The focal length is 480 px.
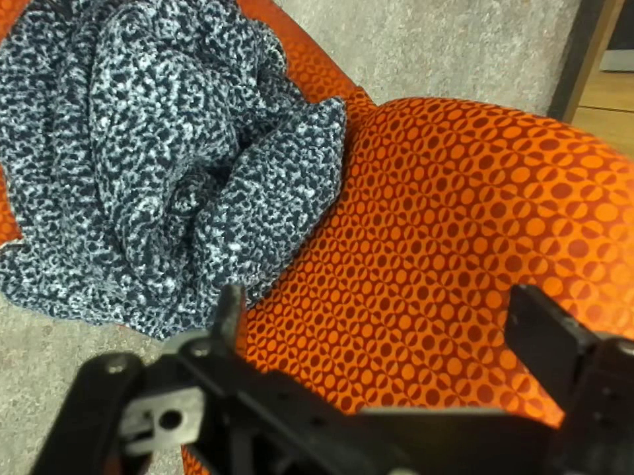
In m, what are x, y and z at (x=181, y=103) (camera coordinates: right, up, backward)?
(-0.127, 0.126, -0.447)

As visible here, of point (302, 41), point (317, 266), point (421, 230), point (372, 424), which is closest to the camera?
point (372, 424)

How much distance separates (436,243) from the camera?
1.391 feet

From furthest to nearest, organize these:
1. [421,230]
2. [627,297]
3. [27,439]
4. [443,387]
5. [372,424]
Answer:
[27,439], [421,230], [443,387], [627,297], [372,424]

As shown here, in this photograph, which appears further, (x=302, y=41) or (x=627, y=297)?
(x=302, y=41)

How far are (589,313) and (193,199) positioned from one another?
0.352 meters

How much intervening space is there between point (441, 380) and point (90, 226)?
339 mm

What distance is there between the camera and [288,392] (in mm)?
92

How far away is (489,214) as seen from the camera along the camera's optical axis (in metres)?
0.387

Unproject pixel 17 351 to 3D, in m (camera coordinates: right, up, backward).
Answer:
(-0.750, -0.287, -1.160)

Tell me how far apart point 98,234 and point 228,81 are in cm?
21.7

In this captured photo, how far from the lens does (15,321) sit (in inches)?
44.80

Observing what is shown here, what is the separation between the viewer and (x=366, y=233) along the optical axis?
0.497 meters

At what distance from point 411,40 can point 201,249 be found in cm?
98.7

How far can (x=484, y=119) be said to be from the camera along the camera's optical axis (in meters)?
0.419

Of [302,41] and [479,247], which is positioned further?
[302,41]

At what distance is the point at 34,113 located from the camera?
48.6 centimetres

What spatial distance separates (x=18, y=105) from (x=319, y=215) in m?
0.332

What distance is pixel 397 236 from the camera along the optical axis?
0.461 meters

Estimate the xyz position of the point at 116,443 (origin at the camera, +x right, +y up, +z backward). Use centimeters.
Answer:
(-3.7, -3.8, -8.7)

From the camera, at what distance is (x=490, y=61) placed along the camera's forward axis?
4.362 ft

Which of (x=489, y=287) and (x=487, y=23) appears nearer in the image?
(x=489, y=287)

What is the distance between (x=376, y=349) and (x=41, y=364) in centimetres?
108.7
